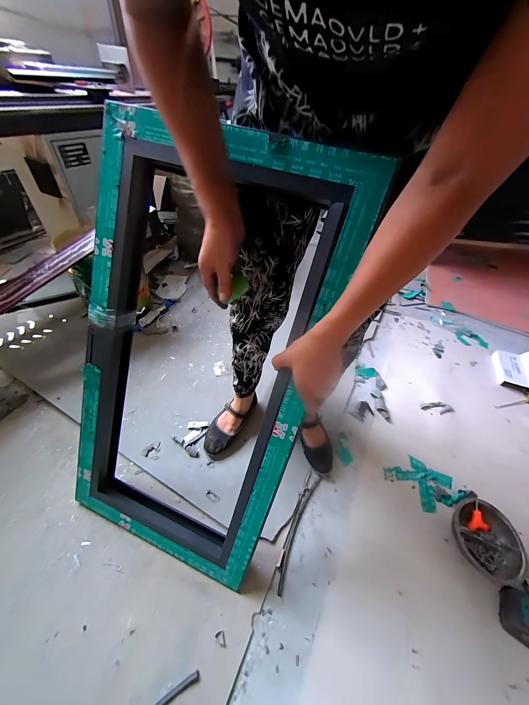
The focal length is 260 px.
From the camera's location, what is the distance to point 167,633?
1.809 ft

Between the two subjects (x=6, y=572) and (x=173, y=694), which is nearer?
(x=173, y=694)

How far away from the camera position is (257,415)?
941 mm

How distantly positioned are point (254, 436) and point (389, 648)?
1.862 ft

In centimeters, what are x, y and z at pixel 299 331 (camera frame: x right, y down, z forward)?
(5.7, -3.4, 42.6)

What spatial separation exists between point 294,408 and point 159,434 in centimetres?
57.9

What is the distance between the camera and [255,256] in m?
0.511

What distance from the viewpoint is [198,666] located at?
52.4 cm

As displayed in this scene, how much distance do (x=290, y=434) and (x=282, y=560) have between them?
416mm

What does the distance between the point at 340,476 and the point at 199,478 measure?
1.420 feet

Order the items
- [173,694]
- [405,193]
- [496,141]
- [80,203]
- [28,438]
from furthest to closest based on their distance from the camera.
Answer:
[80,203] → [28,438] → [173,694] → [405,193] → [496,141]

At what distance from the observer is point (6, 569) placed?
0.594 m

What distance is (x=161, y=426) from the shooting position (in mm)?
875

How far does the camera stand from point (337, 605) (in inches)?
24.18

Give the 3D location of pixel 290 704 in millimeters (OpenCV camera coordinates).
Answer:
(51, 692, 514)

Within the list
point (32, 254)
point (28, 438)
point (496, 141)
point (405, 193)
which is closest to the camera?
point (496, 141)

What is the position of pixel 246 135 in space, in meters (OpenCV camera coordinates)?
(-0.026, -0.317, 0.381)

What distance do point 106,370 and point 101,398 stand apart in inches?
2.90

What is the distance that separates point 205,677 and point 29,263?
1.936m

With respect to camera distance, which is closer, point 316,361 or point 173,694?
point 316,361

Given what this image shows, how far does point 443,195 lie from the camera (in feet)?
0.824

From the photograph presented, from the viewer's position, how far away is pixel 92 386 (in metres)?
0.583
